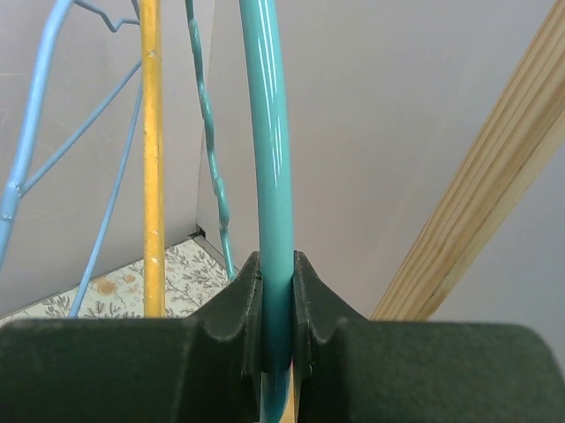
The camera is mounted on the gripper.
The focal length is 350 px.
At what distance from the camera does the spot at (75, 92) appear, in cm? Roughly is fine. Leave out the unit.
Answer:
45
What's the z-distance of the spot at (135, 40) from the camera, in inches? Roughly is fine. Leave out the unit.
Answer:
18
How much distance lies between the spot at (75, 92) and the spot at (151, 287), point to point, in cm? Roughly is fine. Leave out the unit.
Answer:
45
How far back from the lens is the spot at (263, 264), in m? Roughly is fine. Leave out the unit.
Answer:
0.11
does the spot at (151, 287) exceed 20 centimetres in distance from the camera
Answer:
No
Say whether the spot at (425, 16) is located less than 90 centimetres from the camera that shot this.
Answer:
Yes
